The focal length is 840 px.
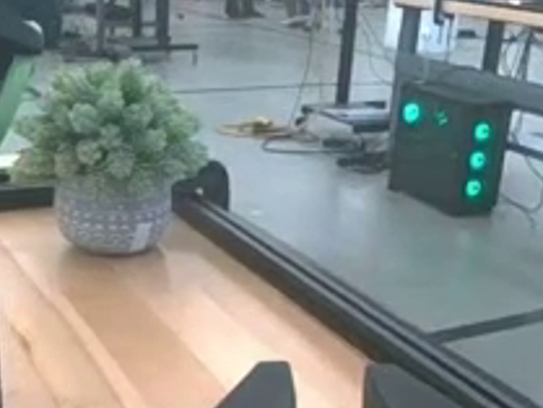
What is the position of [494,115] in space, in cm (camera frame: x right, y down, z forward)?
(96.4, -37.4, 372.0)

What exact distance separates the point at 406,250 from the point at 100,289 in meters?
2.87

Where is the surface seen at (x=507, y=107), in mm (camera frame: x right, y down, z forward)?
(1021, -408, 3726)

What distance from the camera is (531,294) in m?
3.06

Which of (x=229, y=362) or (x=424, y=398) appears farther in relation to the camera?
(x=229, y=362)

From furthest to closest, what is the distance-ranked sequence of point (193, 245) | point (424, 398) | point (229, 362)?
point (193, 245), point (229, 362), point (424, 398)

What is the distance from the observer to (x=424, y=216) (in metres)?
3.78

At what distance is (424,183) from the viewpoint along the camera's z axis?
3.99m

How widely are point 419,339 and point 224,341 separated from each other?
127 millimetres

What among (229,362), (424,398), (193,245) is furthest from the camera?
(193,245)

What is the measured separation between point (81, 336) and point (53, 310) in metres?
0.05

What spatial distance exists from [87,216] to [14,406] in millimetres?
232

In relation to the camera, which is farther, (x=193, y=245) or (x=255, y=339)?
(x=193, y=245)

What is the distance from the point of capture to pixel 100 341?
0.54 meters

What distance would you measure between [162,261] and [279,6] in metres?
4.56

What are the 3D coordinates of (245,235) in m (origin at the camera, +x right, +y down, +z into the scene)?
(-0.023, 0.028, 0.708)

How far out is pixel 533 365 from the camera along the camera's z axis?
2585 mm

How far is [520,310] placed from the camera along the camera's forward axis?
2897mm

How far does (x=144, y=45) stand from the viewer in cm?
492.2

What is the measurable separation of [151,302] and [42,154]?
5.89 inches

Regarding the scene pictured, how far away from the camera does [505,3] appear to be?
2934mm

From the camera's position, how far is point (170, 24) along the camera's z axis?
5.04 metres
